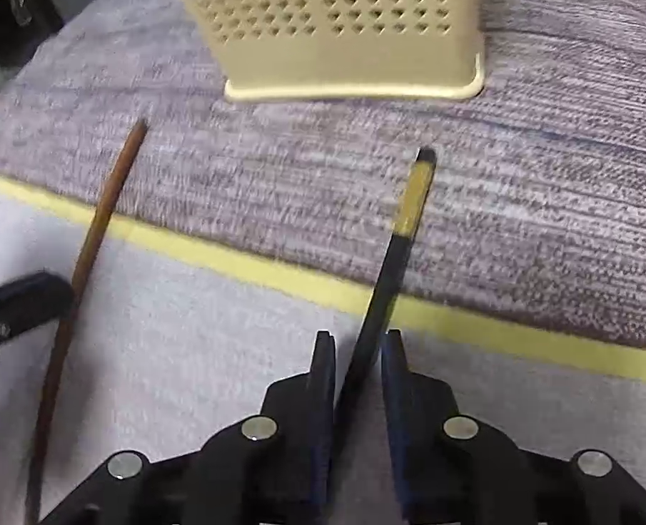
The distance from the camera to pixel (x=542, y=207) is 146 millimeters.
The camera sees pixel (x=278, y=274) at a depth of 160 millimeters.
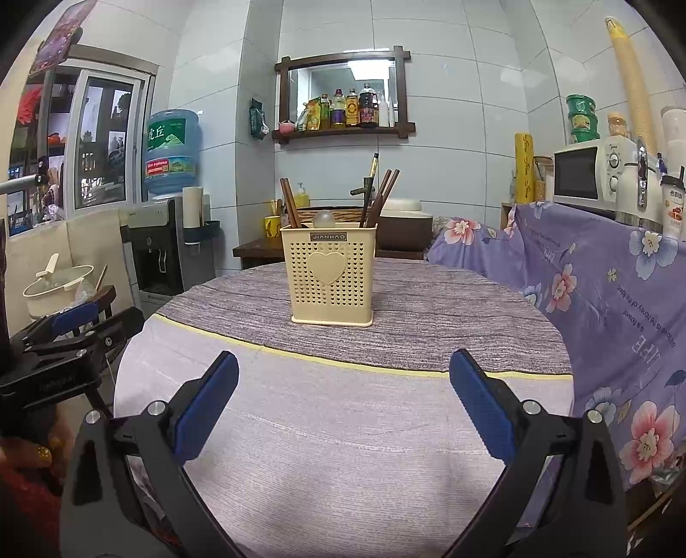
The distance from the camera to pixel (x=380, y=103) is 1128 millimeters.
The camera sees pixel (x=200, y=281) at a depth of 1106 millimeters.
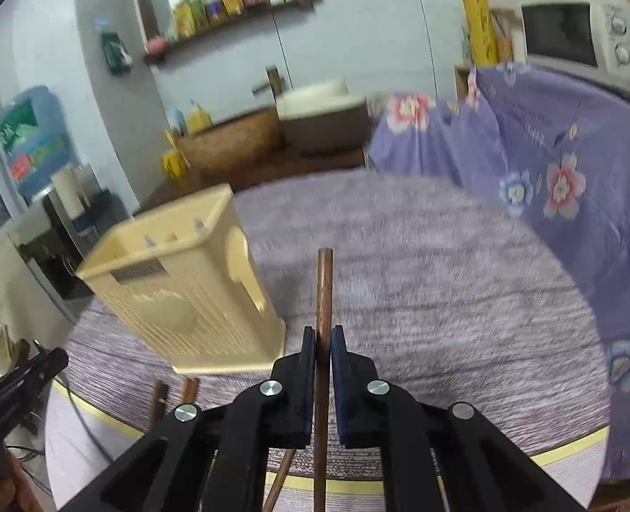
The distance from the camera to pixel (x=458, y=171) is 605 millimeters.
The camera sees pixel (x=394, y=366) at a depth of 214 millimeters.
